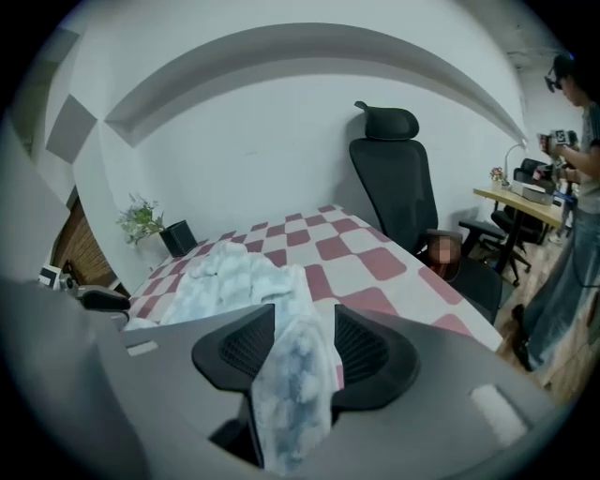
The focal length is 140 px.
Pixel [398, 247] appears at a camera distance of 25.4 cm.
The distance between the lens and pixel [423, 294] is 15.5 cm.
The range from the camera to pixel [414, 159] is 49.1 cm.
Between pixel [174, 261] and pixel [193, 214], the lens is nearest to pixel [174, 261].
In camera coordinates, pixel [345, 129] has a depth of 50.5 cm.
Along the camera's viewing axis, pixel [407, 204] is 48.9 cm out.
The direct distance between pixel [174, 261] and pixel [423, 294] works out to 72.5 cm.
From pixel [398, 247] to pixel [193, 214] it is 77.9 cm.
